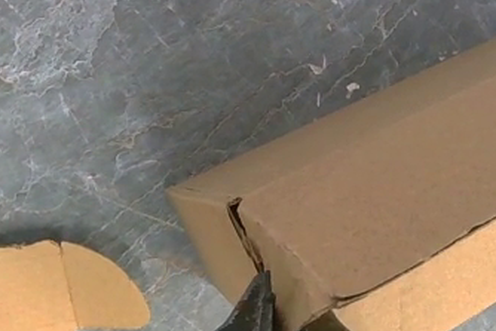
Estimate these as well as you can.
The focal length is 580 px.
Q: Looking across the image horizontally, which side of the box at <422, 201> are the gripper fingers on?
A: left
Q: Looking at this image, if the gripper moves 8mm forward, will the fingertips travel beyond the box at <422, 201>?
A: no
